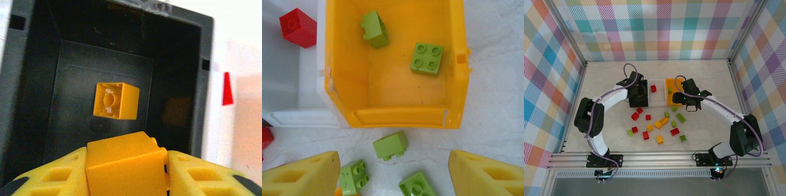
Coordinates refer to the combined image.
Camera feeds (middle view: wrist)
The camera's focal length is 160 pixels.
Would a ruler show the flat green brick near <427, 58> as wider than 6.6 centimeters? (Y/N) N
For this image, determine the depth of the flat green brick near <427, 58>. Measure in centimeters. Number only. 17.8
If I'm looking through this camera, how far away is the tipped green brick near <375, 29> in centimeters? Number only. 18.5
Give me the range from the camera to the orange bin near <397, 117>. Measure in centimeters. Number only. 16.4
